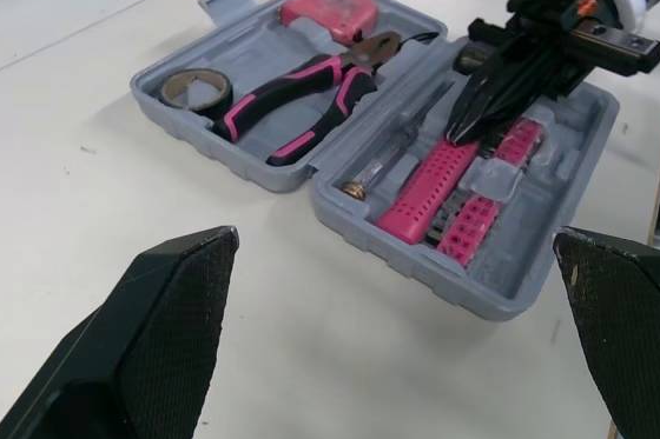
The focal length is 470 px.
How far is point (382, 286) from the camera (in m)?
0.223
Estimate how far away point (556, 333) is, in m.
0.218
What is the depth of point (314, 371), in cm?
19.4
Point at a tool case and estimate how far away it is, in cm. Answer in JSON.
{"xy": [249, 47], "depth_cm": 31.6}
